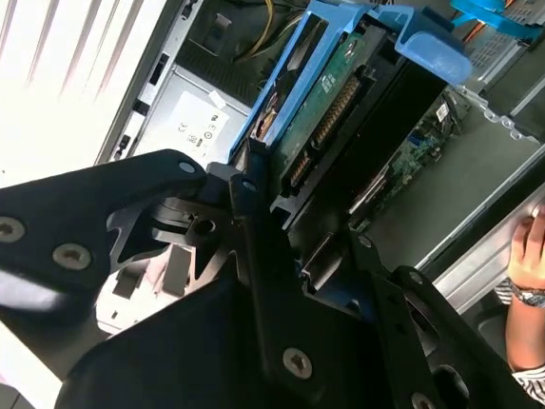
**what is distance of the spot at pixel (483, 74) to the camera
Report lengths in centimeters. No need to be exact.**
Around 34 centimeters.

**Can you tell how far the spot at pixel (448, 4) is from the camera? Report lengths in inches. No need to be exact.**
The depth is 17 inches.

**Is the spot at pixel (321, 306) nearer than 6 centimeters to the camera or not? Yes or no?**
no

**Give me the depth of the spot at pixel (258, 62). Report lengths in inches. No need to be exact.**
18 inches.

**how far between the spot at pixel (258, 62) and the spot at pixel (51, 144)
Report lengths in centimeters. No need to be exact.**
approx 30 centimeters

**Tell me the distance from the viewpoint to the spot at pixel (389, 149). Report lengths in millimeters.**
Depth: 118 millimeters.

